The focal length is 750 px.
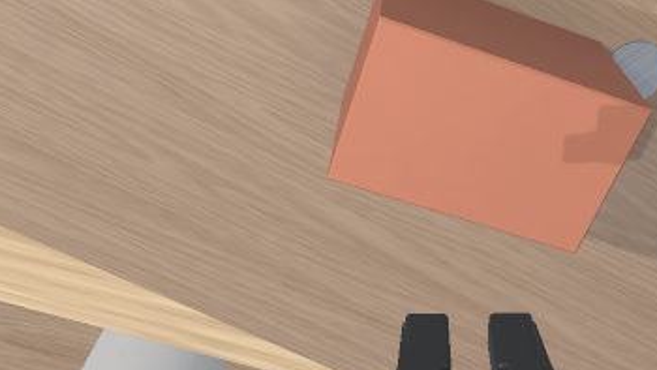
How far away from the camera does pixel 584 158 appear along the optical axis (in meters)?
0.21

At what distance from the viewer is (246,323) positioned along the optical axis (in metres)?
0.34

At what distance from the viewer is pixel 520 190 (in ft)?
0.72

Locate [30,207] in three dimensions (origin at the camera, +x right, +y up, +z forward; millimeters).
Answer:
(-120, -9, 319)

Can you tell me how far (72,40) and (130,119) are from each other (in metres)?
0.03

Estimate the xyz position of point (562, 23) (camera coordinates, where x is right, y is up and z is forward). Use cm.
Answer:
(8.4, 5.8, 26.3)

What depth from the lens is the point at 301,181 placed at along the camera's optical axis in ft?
0.99

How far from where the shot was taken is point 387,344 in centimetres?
33.7

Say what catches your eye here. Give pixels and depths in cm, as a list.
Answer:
- block (483, 113): 21.0 cm
- coin (642, 64): 26.5 cm

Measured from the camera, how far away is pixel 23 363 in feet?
5.12

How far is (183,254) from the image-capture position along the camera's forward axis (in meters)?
0.32

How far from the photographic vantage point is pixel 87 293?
33.9 cm
